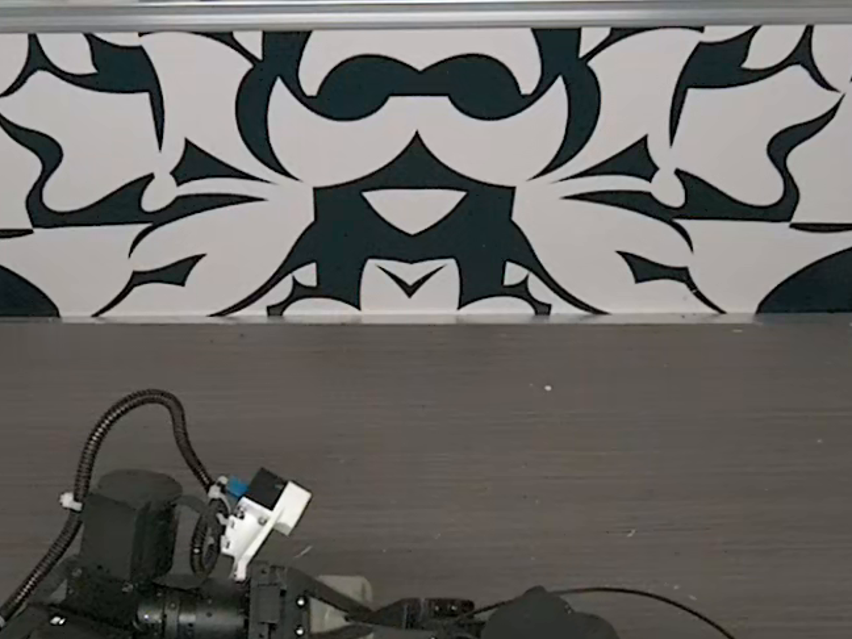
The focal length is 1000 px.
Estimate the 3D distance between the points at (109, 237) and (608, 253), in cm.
59.5
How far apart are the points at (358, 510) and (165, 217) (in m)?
0.406
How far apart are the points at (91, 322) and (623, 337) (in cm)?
66.7
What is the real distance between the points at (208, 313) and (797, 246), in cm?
72.7
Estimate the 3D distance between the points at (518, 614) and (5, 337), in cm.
89.2
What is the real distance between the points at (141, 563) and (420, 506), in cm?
45.4
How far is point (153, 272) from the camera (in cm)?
122.0
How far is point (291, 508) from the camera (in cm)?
75.4
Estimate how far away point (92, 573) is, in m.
0.655
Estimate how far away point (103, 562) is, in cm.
65.2
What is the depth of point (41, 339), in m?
1.229
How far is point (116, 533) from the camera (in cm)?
64.5
